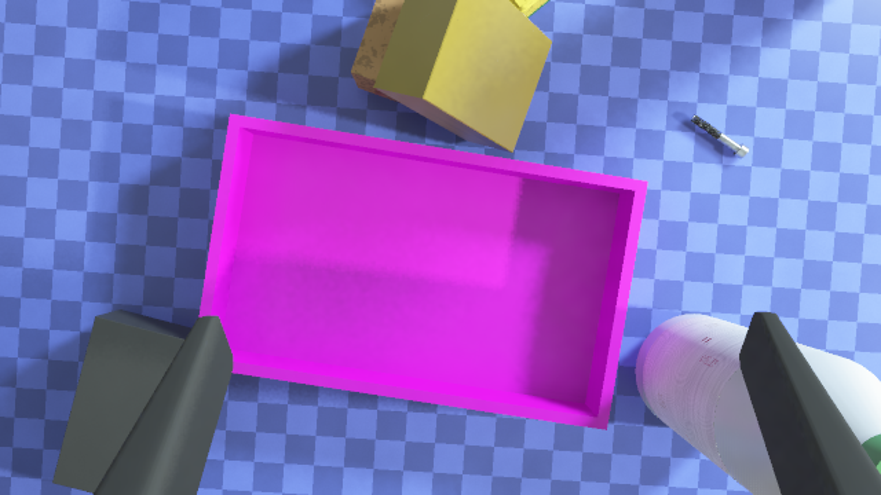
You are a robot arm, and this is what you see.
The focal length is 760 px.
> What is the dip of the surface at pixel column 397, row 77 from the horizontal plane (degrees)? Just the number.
36
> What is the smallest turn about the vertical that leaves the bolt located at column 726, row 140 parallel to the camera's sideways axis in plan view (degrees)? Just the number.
34
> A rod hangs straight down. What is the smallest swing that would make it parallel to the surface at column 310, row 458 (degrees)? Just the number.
90
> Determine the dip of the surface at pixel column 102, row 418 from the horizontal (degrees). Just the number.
0
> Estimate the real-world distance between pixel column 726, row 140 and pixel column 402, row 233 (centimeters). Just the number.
18.9
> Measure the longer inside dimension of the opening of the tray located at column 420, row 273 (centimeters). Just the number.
20.7
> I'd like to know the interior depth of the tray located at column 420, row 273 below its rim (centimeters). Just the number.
3.2
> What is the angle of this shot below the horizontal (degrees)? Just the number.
88
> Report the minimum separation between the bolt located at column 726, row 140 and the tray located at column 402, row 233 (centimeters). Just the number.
4.9
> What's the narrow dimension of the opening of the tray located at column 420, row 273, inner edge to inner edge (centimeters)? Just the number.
12.0
